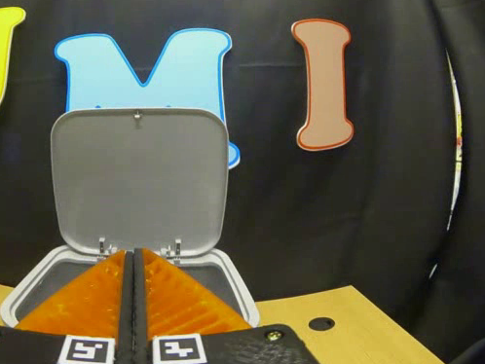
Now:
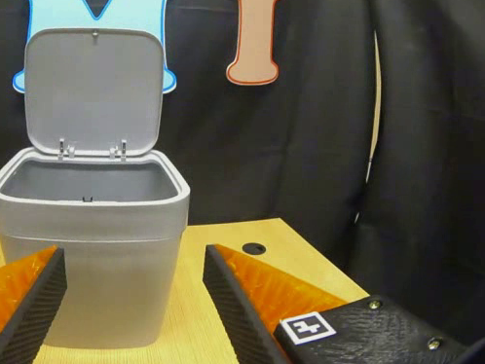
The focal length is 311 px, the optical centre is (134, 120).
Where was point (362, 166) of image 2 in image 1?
[443, 221]
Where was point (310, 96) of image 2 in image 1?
[388, 153]
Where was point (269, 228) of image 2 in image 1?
[339, 298]
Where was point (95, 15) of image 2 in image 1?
[142, 80]
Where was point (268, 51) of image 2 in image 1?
[341, 107]
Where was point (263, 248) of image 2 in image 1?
[331, 322]
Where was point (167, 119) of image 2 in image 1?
[233, 198]
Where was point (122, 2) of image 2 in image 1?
[171, 64]
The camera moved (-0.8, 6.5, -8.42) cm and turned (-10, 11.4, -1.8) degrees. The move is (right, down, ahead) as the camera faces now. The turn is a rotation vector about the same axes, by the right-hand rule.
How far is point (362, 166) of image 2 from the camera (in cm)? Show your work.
Same point in image 1: (443, 221)
Lens distortion: too large to triangulate
Depth by eye ~ 66.8 cm
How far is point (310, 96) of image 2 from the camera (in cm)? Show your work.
Same point in image 1: (388, 153)
Lens distortion: too large to triangulate
Depth by eye ~ 68.7 cm
